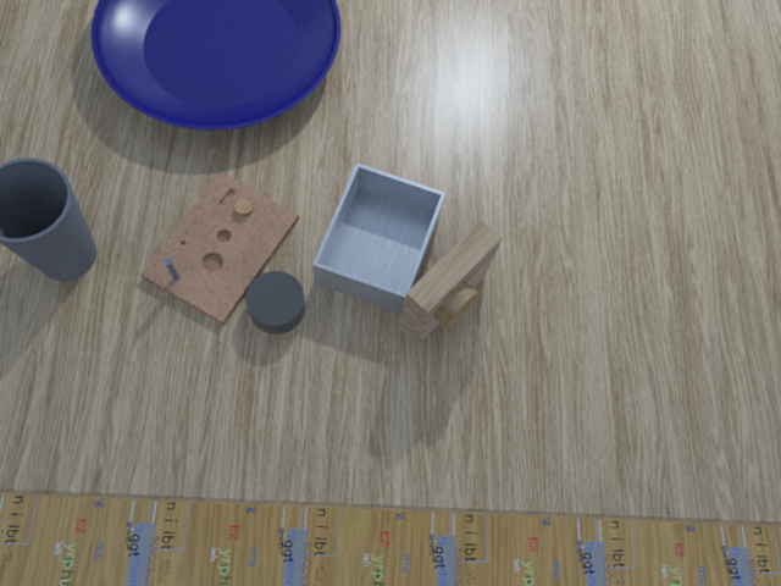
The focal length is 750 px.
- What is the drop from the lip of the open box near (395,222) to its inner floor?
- About 4 centimetres.
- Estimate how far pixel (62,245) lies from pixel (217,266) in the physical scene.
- About 13 centimetres.
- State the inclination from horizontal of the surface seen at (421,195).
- About 90°.
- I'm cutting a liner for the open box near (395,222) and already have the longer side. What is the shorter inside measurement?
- About 8 centimetres.
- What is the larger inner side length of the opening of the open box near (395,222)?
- About 10 centimetres.
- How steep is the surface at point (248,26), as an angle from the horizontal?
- About 0°.
